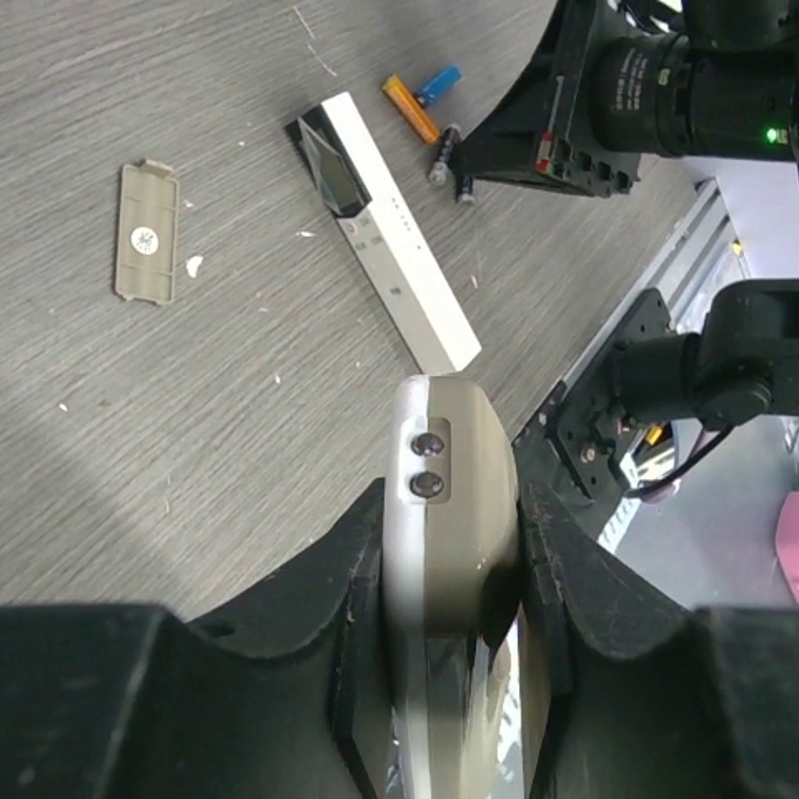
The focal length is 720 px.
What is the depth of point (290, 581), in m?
0.089
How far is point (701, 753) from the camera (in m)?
0.038
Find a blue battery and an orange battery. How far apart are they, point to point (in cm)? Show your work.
Blue battery: pixel (448, 75), depth ≈ 44.1 cm
Orange battery: pixel (395, 90), depth ≈ 40.6 cm
Gap in the image plane ≈ 3.8 cm
Depth gap = 44.1 - 40.6 = 3.5 cm
Straight-line distance = sqrt(gap in the image plane^2 + depth gap^2) = sqrt(3.8^2 + 3.5^2) = 5.2 cm
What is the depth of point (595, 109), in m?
0.367
